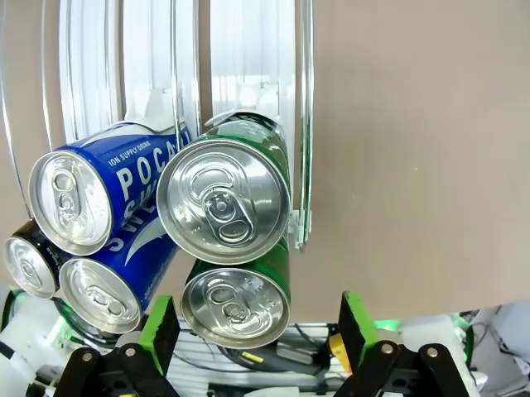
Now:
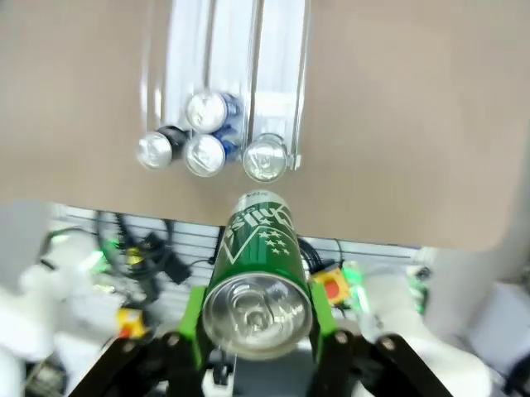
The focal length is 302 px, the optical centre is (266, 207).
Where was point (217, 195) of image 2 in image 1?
[178, 279]
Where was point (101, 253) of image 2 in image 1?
[62, 318]
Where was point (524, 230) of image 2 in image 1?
out of view
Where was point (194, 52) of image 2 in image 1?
[94, 42]
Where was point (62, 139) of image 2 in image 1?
out of view
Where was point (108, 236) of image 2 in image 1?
hidden
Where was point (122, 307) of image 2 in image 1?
hidden
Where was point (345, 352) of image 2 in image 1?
on the gripper
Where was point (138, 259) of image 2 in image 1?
hidden
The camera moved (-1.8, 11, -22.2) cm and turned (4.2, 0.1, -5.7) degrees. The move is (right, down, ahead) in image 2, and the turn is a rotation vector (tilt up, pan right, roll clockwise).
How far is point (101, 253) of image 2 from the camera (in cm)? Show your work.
Match in image 1: (62, 318)
Lens distortion: too large to triangulate
Estimated depth ≈ 72.1 cm
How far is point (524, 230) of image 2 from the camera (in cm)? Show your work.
Match in image 1: out of view, so can't triangulate
Estimated depth ≈ 138.0 cm
